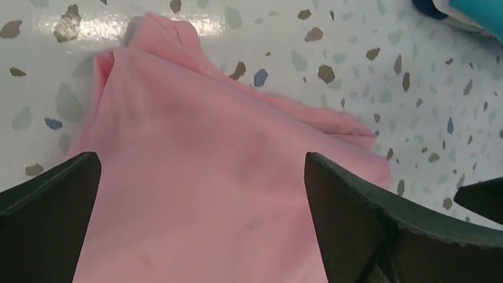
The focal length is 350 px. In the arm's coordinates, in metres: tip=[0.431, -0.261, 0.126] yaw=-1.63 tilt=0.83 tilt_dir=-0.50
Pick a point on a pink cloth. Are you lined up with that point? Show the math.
Pink cloth: at (200, 229)
Going straight down, the gripper lands at: (147, 125)
Error right in the image: about 0.038 m
Error up in the image: about -0.078 m
Image right, in the arm's axes = (cos(yaw), sin(yaw)) = (cos(-1.63), sin(-1.63)) = (-0.059, -0.998)
Image up, in the arm's axes = (-sin(yaw), cos(yaw)) = (0.998, -0.059)
Move = error right * image right + error up * image up = 0.038 * (-0.059, -0.998) + (-0.078) * (0.998, -0.059) = (-0.080, -0.033) m
Goal = tip + move = (0.431, -0.261) + (-0.080, -0.033) = (0.351, -0.294) m
Length of the move = sqrt((-0.080)^2 + (-0.033)^2) = 0.087 m
Lined up (within 0.02 m)? 0.087 >= 0.02, so no
